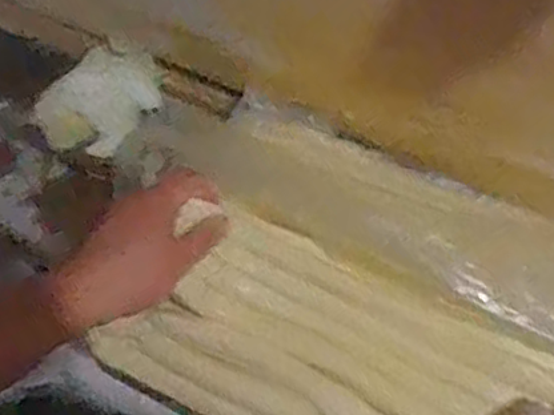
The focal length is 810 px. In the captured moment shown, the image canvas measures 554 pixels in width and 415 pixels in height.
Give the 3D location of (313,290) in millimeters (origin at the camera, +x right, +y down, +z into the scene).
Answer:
(29, 67, 651)

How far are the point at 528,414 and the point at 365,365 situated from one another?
12.7 centimetres

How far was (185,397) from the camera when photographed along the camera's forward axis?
2.171 feet

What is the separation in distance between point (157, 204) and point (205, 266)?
6.1 centimetres

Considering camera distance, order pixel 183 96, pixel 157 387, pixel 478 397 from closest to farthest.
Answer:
1. pixel 478 397
2. pixel 157 387
3. pixel 183 96

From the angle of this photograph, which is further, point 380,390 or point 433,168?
point 433,168

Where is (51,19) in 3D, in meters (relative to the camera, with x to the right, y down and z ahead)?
(-0.251, -0.209, 0.908)

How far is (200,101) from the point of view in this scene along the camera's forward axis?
822mm

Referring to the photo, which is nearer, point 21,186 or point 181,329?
point 181,329

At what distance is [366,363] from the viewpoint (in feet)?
2.072

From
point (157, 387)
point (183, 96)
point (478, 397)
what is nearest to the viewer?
point (478, 397)

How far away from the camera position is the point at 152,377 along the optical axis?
0.672 meters

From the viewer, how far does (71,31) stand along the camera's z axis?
90.7cm

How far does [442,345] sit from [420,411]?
54 mm

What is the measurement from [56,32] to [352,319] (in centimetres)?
49.7

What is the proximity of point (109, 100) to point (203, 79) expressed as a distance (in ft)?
0.351

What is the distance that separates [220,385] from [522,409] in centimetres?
23.2

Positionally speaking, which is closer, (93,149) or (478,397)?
(478,397)

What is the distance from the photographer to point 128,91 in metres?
0.836

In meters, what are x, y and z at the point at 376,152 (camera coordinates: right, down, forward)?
(0.086, -0.048, 0.705)

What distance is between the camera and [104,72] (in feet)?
2.748

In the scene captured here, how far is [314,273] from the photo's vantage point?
2.156 feet

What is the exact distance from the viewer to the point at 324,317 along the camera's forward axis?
64.3 cm
